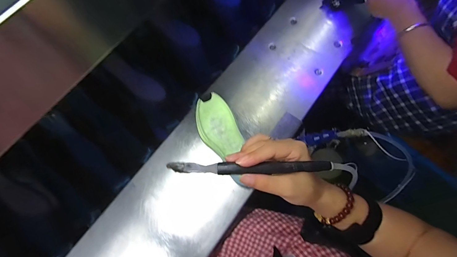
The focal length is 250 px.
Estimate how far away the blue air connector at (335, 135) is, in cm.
45.6
